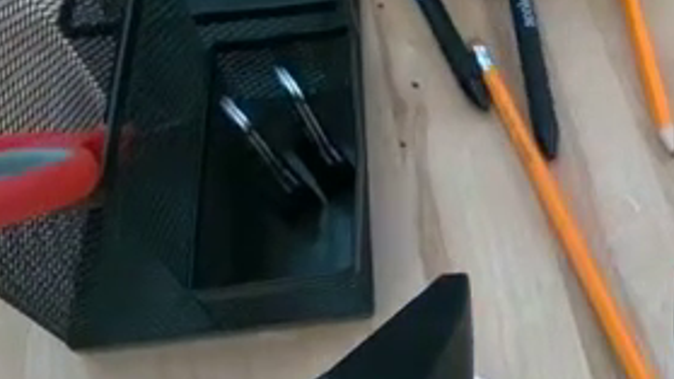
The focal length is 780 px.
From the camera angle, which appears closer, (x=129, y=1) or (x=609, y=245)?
(x=129, y=1)

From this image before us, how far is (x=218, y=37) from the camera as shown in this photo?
34.2cm

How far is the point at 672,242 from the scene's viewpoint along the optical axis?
265mm

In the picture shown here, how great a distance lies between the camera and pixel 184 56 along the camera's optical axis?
29.2 cm

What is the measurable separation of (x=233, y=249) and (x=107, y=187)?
0.083 metres

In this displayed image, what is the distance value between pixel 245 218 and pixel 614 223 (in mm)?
136

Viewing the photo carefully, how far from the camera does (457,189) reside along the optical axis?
0.294m

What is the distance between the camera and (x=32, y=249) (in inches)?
9.43

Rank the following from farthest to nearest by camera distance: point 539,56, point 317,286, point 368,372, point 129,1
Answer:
point 539,56, point 317,286, point 129,1, point 368,372

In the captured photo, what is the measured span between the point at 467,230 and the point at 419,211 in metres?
0.020

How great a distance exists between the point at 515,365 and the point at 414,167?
3.43 inches

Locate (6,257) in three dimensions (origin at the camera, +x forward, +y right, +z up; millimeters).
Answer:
(234, -87, -18)

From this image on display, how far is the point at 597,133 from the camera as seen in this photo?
294 millimetres

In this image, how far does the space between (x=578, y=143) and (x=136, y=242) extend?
6.36 inches

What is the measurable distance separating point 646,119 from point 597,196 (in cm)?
4.2

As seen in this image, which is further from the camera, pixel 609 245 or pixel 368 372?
pixel 609 245

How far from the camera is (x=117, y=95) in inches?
8.83

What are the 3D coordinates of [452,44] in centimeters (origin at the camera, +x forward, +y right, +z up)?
(32.1, 4.9, 6.0)

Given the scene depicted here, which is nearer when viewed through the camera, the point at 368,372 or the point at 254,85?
the point at 368,372

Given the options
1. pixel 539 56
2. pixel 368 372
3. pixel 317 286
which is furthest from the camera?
pixel 539 56

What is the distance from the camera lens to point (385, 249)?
287mm

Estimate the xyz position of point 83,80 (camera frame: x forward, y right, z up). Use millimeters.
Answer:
(286, -84, 37)

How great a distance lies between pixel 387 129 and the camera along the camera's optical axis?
314 millimetres
